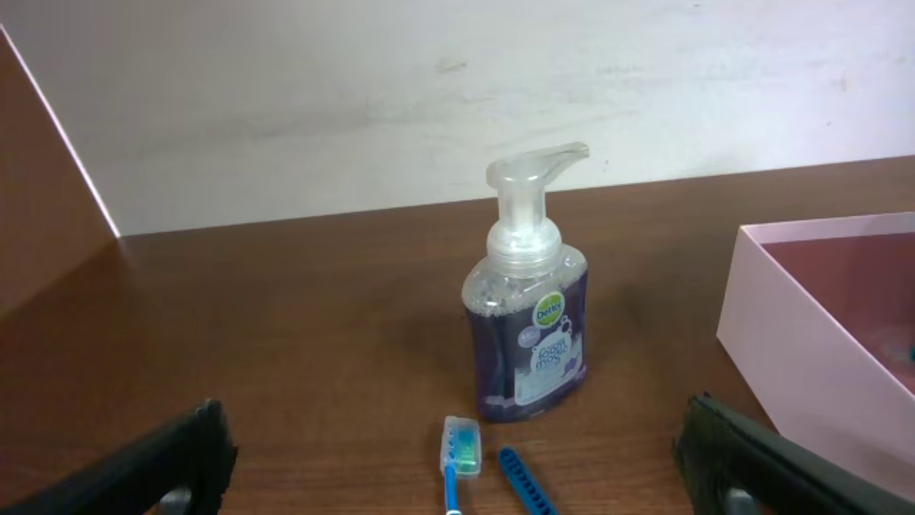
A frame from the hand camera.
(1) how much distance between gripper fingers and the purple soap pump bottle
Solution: approximately 16.3 cm
